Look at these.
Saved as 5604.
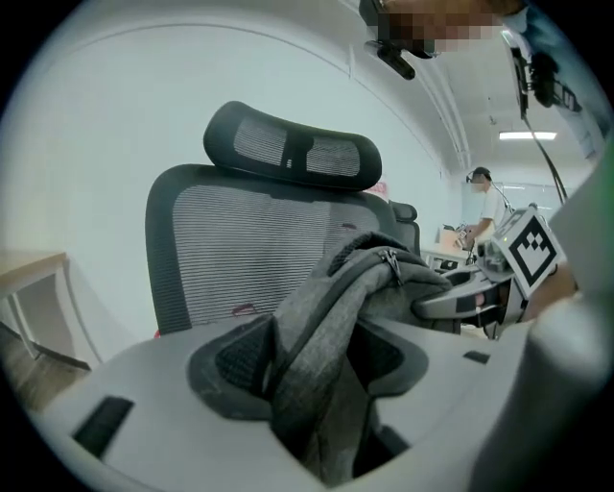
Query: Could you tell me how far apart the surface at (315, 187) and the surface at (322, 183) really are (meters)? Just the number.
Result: 0.017
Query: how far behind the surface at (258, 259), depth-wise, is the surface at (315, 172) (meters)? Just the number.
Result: 0.045
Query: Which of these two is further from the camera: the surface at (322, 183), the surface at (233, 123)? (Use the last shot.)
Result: surface at (322, 183)
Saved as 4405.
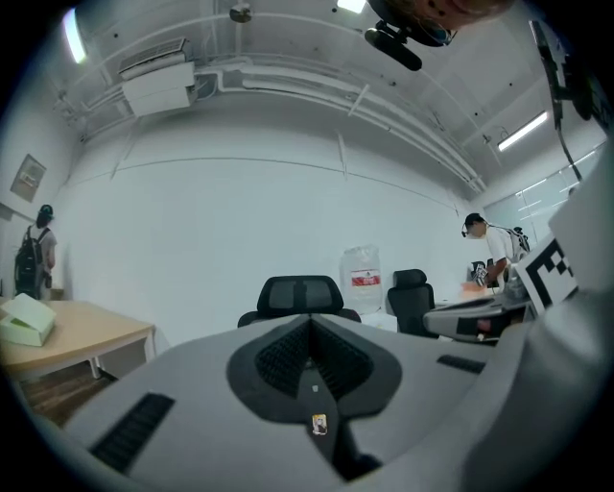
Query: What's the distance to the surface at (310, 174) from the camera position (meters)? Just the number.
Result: 1.230
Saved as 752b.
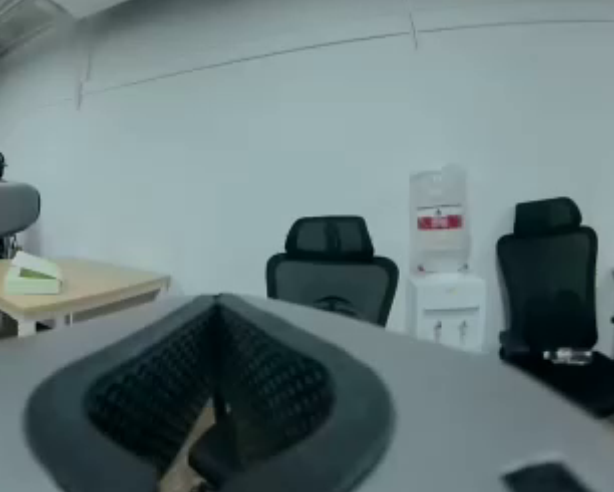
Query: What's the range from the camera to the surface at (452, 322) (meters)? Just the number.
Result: 1.338
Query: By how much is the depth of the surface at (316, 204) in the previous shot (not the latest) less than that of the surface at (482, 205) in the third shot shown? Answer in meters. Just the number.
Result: 0.377
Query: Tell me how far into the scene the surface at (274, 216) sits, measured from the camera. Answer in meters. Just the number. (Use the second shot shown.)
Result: 1.049
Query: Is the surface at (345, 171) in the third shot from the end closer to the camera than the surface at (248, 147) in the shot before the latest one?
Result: Yes.
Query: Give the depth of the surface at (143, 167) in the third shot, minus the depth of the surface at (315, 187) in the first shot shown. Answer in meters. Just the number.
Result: 1.488
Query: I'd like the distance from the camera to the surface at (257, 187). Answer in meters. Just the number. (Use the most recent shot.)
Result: 1.685
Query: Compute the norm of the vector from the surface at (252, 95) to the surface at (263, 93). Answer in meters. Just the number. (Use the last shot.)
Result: 0.077
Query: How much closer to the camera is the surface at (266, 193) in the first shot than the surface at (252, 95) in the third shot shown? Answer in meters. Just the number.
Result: 1.387
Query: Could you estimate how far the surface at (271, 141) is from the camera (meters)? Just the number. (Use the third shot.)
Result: 1.652
